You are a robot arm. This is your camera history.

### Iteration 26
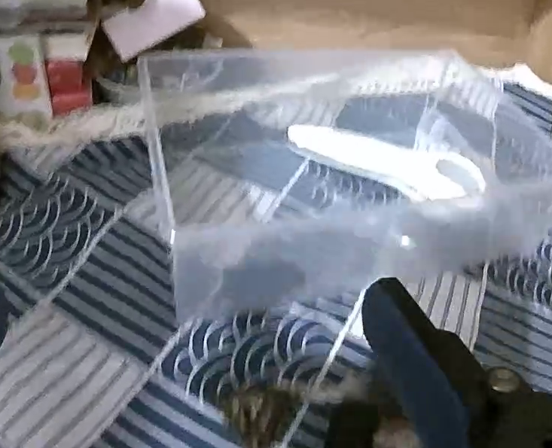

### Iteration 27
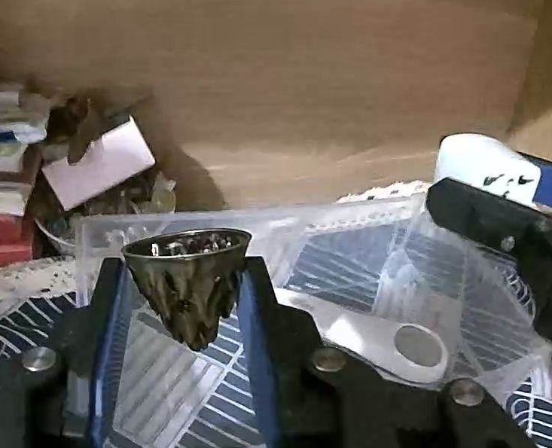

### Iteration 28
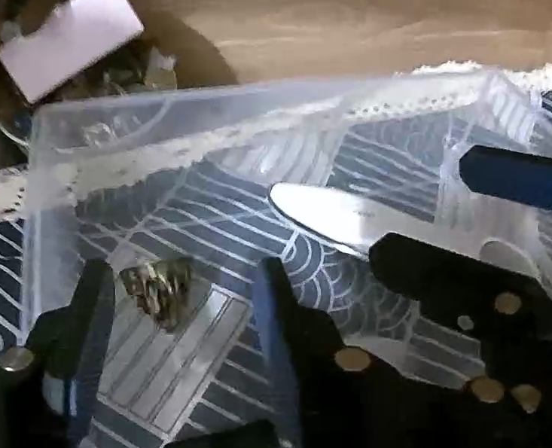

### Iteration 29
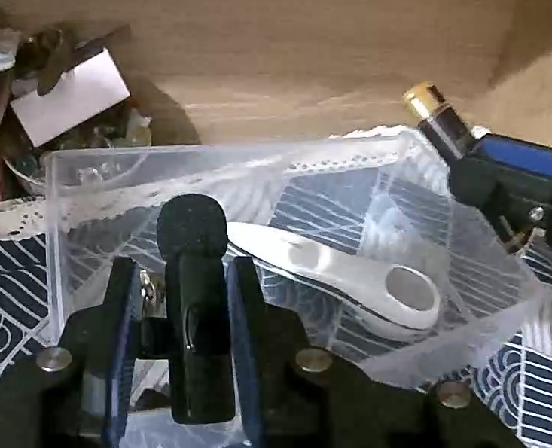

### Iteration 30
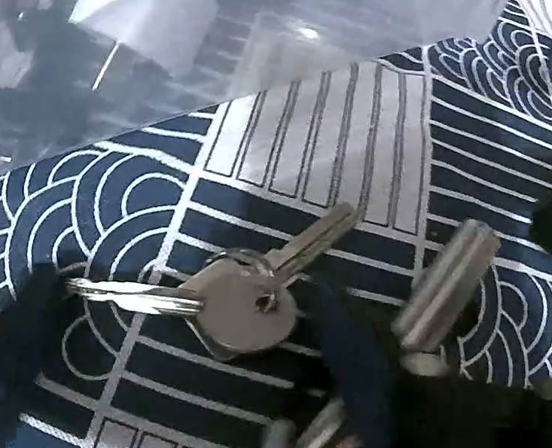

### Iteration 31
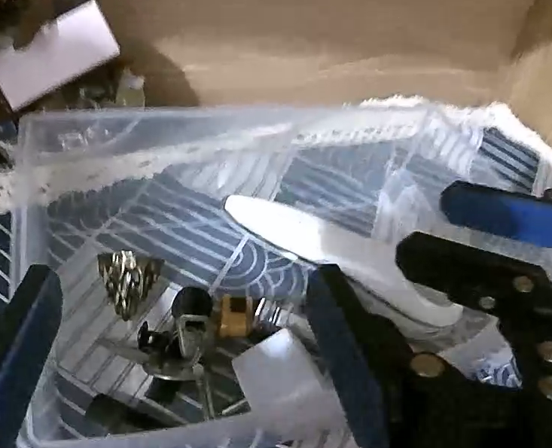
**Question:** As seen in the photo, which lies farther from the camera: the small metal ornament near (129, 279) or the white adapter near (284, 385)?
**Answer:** The small metal ornament

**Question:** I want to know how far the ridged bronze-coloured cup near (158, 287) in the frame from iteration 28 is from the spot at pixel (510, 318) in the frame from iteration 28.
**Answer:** Roughly 0.138 m

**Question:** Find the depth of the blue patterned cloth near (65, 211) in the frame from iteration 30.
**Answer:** Roughly 0.123 m

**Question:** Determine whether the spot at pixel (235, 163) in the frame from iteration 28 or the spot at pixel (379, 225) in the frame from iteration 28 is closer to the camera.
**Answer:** The spot at pixel (379, 225) in the frame from iteration 28

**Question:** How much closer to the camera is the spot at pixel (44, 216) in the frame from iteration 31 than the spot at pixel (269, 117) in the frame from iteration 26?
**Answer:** 0.126 m

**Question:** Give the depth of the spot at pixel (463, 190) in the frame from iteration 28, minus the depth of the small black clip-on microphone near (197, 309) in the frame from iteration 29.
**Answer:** 0.173 m

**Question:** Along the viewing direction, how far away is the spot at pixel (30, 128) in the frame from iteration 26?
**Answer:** Roughly 0.276 m

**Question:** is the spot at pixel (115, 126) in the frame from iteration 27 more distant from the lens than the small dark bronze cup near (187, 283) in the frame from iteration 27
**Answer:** Yes

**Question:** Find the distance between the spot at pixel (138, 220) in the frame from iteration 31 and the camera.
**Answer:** Roughly 0.264 m

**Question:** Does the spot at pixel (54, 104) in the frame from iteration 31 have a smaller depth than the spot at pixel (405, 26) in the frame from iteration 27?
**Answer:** Yes

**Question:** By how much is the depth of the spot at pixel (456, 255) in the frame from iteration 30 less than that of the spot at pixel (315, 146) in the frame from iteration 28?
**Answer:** 0.159 m

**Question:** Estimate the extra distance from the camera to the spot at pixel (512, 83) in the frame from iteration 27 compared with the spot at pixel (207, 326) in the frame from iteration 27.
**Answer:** Roughly 0.346 m

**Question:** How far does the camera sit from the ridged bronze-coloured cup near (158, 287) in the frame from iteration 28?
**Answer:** Roughly 0.190 m

